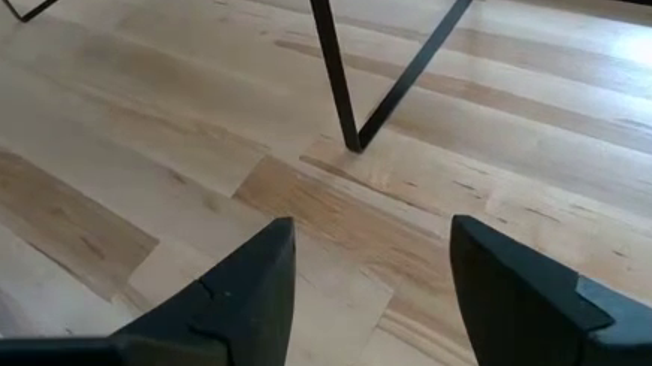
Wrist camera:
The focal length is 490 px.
**The shelf leg near 331,26 and the point at 168,183: which is further from the camera?
(1) the shelf leg near 331,26
(2) the point at 168,183**
2

**closest to cam between the point at 251,269 and the point at 462,166?
(1) the point at 251,269
(2) the point at 462,166**
1

**Estimate the distance between the camera and the point at 50,169.
(1) 573 mm
(2) 942 mm
(3) 212 mm
(4) 349 mm**
4

**which is nearer, the point at 141,220 or the point at 603,253
(1) the point at 141,220
(2) the point at 603,253**
2

**Guess how far the point at 435,130 is from the lens.
(1) 615 mm
(2) 309 mm
(3) 155 mm
(4) 1225 mm**
2

